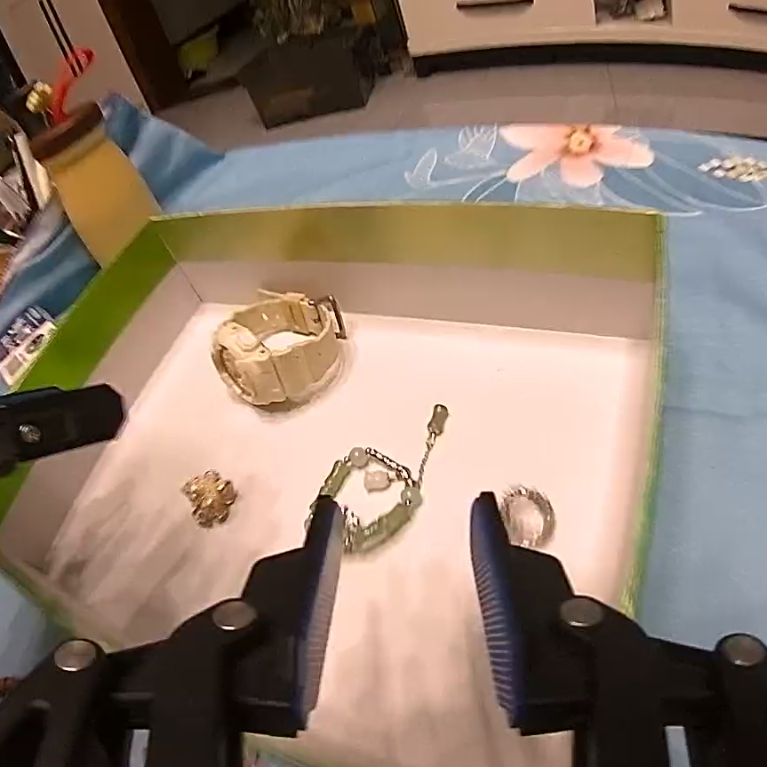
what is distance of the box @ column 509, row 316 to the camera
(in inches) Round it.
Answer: Somewhere near 10 in.
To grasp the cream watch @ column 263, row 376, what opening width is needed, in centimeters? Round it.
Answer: Just about 6 cm.
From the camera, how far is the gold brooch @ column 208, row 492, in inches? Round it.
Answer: I'd say 9 in.
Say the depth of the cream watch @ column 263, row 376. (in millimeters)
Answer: Close to 247 mm.
